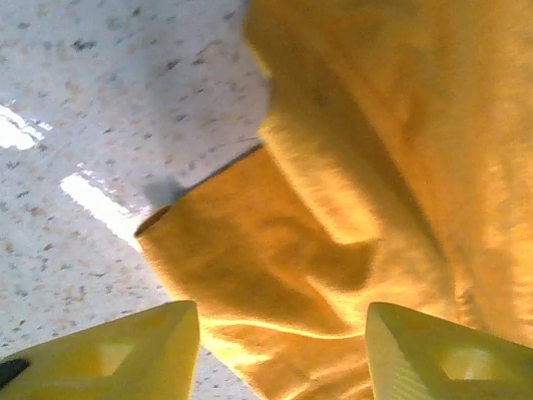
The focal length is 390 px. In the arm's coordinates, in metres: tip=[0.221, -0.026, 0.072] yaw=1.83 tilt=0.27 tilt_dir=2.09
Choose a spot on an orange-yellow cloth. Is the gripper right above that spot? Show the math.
Orange-yellow cloth: at (422, 178)
Going straight down, the gripper lands at: (240, 206)
Error right in the image: about 0.073 m
Error up in the image: about 0.006 m
Image right, in the arm's axes = (cos(yaw), sin(yaw)) = (cos(1.83), sin(1.83)) = (-0.256, 0.967)
Image up, in the arm's axes = (-sin(yaw), cos(yaw)) = (-0.967, -0.256)
Move = error right * image right + error up * image up = 0.073 * (-0.256, 0.967) + 0.006 * (-0.967, -0.256) = (-0.024, 0.069) m
Goal = tip + move = (0.221, -0.026) + (-0.024, 0.069) = (0.197, 0.043) m
Distance to move = sqrt((-0.024)^2 + 0.069^2) = 0.073 m
Lined up (within 0.02 m)? 0.073 >= 0.02, so no
